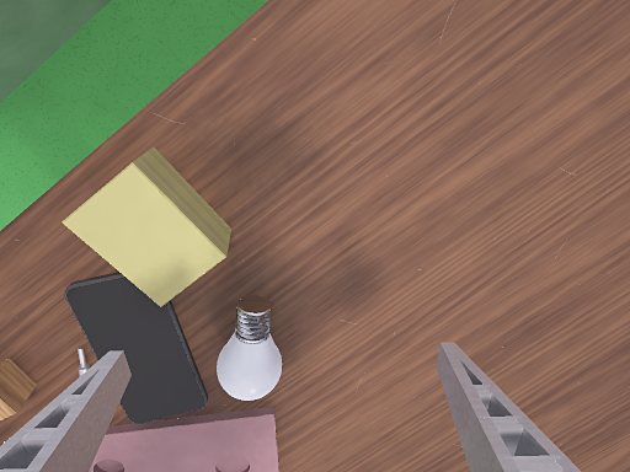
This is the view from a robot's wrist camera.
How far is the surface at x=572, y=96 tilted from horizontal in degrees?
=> 0°
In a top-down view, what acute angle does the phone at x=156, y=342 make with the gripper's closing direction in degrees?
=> 81°
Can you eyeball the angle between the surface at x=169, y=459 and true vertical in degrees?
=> 90°
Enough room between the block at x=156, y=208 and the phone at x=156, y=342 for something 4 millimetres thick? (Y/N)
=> Y
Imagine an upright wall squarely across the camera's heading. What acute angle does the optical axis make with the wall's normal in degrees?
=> 66°
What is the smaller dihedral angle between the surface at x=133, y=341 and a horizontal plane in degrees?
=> 0°
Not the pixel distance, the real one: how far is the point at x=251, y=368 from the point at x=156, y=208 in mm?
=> 134 millimetres
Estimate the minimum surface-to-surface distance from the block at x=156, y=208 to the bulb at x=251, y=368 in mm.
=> 41 millimetres
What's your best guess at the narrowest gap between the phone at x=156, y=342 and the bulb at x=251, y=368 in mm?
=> 26 millimetres
